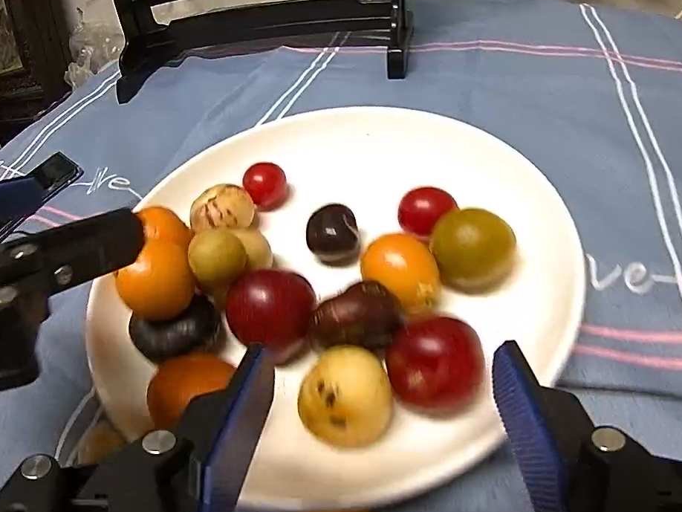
Tap the orange near (188, 375) on its side nearest the red tomato near (435, 355). Does it scoot left or right as the camera sees it?
left

To shove the orange near (188, 375) toward the middle of the image, which side of it do you press on, left or right?
left

